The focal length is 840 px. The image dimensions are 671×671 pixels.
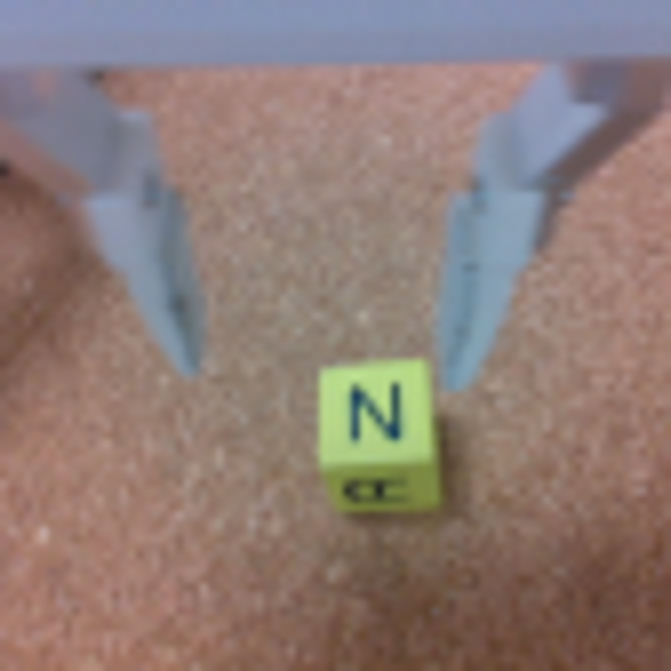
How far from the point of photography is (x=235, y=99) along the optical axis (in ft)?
1.301

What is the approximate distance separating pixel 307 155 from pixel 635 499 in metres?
0.199

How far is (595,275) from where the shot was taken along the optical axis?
303 millimetres

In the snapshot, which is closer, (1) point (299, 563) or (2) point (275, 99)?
(1) point (299, 563)

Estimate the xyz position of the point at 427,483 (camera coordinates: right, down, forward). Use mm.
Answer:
(25, 44, 251)

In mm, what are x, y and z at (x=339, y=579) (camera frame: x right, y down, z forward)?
(-1, 74, 255)

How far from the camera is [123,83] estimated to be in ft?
1.379

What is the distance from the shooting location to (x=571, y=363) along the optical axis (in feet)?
0.933

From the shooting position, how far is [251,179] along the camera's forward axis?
0.363 m

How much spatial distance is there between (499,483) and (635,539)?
0.138 feet

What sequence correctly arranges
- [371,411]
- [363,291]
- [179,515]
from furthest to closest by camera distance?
1. [363,291]
2. [179,515]
3. [371,411]

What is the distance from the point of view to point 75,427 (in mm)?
305

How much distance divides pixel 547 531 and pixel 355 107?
0.696ft

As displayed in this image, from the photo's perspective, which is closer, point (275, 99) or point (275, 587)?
point (275, 587)

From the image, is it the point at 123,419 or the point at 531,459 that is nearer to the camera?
the point at 531,459

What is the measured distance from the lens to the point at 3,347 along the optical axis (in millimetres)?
333

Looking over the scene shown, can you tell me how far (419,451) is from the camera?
0.237 metres

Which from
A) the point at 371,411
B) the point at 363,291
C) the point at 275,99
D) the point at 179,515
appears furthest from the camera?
the point at 275,99

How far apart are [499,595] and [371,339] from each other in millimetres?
101

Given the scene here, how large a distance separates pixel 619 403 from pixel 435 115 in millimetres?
158

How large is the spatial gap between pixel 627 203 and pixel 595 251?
2.6 cm

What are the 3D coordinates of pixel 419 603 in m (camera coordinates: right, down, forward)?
(0.022, 0.078, 0.247)

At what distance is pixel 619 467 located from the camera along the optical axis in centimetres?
26.0
